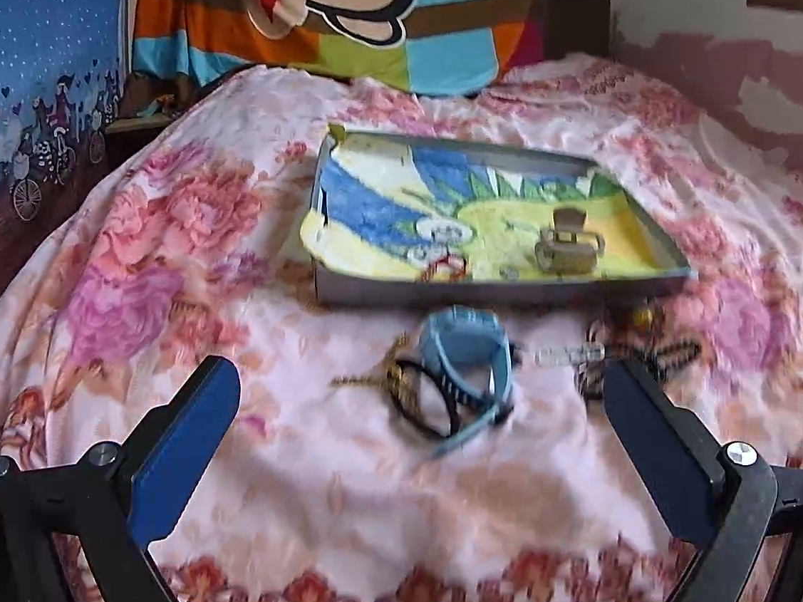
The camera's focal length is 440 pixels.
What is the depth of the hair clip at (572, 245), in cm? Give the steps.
Actual size ≈ 5.7 cm
Edges: (541, 230), (598, 257)
Apparent size = √((598 − 541)² + (257 − 230)²) = 63 px
Depth = focal length × actual size ÷ apparent size = 440 × 5.7 ÷ 63 = 39.8 cm
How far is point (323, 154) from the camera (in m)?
0.443
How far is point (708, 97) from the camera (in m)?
1.265
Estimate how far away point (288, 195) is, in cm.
43.5
